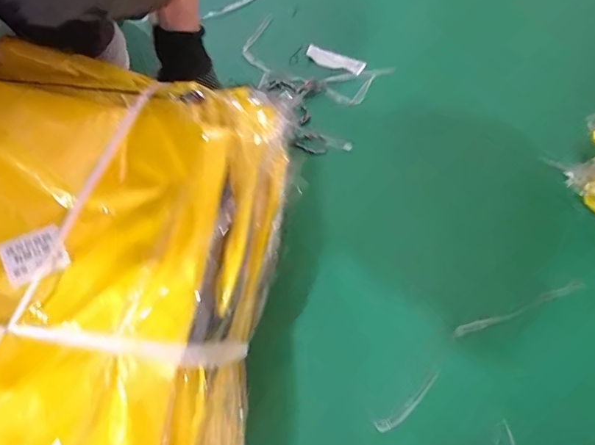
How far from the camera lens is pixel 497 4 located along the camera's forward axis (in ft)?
3.101

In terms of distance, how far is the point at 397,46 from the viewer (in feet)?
3.632

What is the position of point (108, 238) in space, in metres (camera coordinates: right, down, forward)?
(-0.132, 0.010, 0.294)

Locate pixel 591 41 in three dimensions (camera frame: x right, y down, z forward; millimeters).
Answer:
(559, -356, 886)

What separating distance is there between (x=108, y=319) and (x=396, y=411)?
0.321 m

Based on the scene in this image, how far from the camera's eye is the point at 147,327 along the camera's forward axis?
283mm

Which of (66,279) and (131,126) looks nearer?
(66,279)

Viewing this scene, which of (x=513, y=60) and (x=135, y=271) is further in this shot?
(x=513, y=60)

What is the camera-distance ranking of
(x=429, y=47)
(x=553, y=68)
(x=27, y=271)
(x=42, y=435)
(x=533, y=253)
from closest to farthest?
(x=42, y=435) < (x=27, y=271) < (x=533, y=253) < (x=553, y=68) < (x=429, y=47)

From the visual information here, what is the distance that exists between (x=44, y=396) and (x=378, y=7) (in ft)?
3.610

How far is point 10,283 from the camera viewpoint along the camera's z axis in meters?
0.276

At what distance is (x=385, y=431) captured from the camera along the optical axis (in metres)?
0.474

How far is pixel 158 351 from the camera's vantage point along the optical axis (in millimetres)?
289

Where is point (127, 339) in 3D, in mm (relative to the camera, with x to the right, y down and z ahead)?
(-109, 72, 278)

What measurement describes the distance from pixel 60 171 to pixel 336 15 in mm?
1025

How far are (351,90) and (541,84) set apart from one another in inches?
24.00

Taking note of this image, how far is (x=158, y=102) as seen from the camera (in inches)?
13.13

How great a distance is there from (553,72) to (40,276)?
3.355 ft

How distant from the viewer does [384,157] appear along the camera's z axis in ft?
1.926

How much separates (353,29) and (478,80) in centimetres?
33.5

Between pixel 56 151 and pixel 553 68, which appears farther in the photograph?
pixel 553 68

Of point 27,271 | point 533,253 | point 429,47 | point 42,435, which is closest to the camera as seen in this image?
point 42,435

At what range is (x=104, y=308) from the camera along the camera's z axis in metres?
0.280
